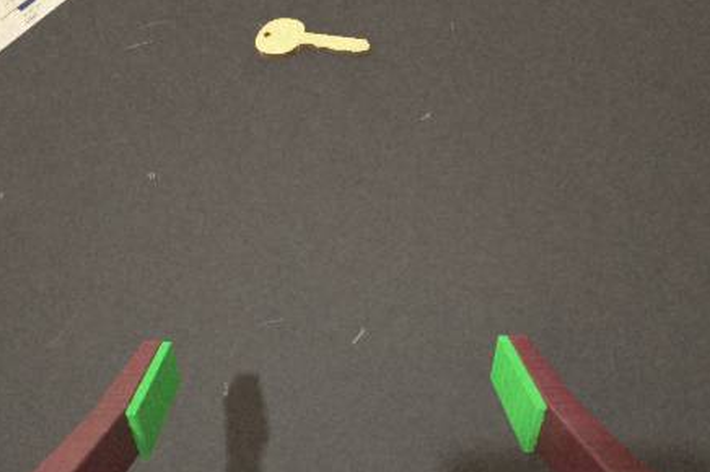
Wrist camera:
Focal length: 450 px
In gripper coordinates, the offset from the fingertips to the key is 1.8 cm left, 7.2 cm up and 14.5 cm forward.
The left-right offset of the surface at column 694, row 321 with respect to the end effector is 10.6 cm right.
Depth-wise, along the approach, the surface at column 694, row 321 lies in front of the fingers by 1.6 cm.
